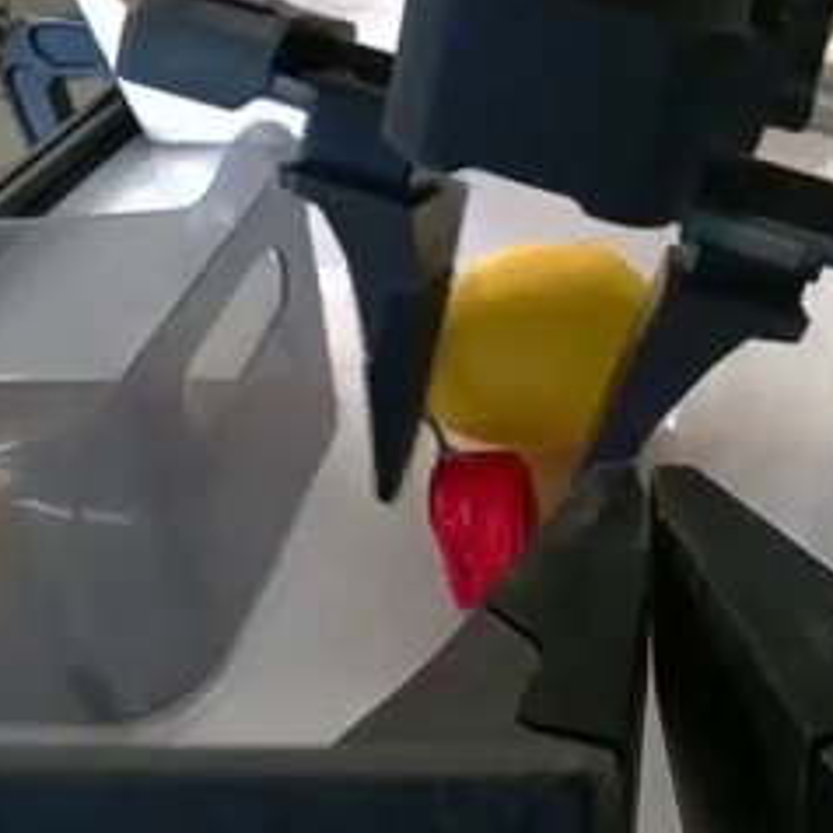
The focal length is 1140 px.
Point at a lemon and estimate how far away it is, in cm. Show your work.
Position in the image: (547, 302)
Endpoints: (511, 445), (561, 245)
Size in pixels = √((561 - 511)² + (445 - 245)²) = 206 px
Actual size ≈ 5.0 cm
Depth = focal length × actual size / size in pixels = 1140 × 5.0 / 206 = 27.7 cm
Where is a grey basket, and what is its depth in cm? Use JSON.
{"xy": [19, 582], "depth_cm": 21.6}
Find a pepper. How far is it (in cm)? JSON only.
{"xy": [484, 512], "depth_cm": 24.7}
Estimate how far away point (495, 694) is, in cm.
6.2
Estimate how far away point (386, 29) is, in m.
0.432
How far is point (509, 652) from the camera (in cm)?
6.7
